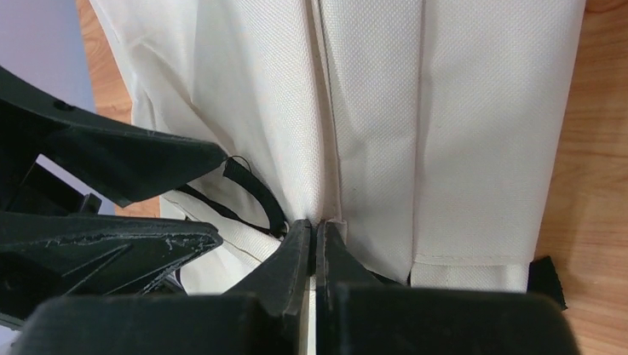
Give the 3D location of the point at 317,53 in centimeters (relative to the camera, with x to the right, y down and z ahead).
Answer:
(0.1, -4.5, 13.3)

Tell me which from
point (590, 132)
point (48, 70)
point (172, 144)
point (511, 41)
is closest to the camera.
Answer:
point (511, 41)

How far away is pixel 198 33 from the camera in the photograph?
0.206 m

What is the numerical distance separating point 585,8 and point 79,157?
241 millimetres

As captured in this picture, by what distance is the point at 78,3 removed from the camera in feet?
2.126

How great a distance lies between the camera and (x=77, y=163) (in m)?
0.188

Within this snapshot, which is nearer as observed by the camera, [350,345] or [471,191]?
[350,345]

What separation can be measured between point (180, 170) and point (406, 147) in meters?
0.122

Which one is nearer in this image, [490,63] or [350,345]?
[350,345]

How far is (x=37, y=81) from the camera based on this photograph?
648mm

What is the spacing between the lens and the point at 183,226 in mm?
152

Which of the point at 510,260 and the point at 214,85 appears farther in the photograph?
the point at 214,85

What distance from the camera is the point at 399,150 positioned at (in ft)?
0.475

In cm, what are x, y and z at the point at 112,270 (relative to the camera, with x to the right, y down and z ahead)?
(-8.6, 4.0, 15.5)

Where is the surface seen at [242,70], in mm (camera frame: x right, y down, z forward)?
(-32, -47, 162)

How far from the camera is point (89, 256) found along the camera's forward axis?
14.7 centimetres

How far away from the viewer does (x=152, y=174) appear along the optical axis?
198 mm

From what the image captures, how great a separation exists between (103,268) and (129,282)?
14 mm

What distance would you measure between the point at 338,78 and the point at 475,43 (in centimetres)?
5.3

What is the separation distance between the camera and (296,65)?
5.19 inches

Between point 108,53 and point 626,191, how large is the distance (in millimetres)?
656

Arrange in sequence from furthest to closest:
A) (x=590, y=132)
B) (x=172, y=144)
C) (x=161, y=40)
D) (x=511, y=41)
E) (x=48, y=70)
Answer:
(x=48, y=70), (x=161, y=40), (x=172, y=144), (x=590, y=132), (x=511, y=41)

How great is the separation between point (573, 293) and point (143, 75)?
273mm
